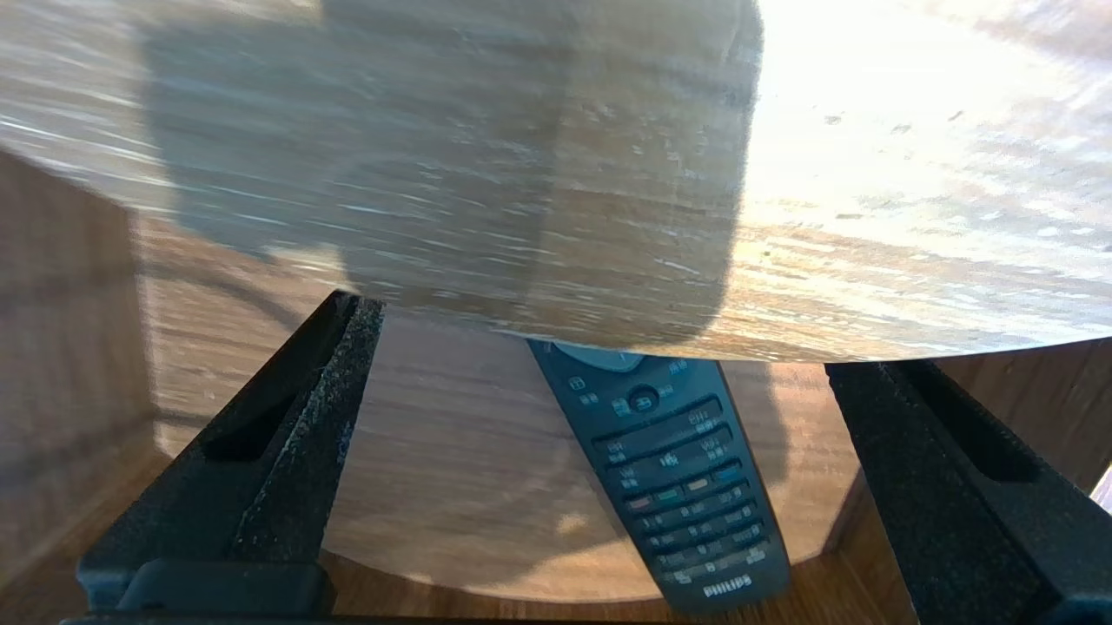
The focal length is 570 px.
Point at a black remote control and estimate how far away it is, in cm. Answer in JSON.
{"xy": [646, 404], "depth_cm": 16.5}
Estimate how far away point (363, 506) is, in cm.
20.6
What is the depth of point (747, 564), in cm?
19.0
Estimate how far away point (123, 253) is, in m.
0.166
